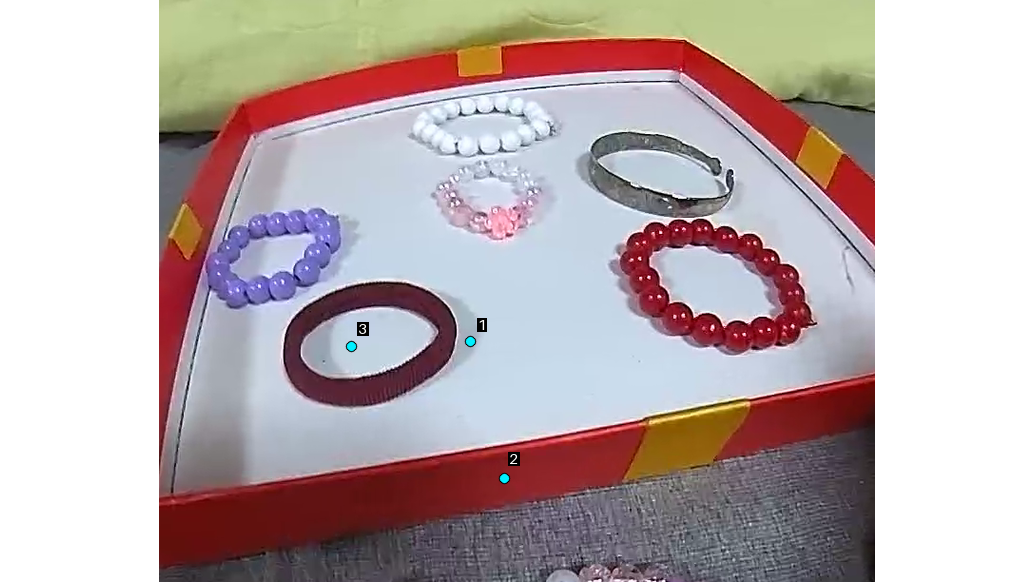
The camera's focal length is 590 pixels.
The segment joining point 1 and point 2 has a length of 5.7 cm.
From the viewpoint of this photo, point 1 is 17.1 cm away.
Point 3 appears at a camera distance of 17.1 cm.
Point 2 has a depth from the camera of 12.2 cm.
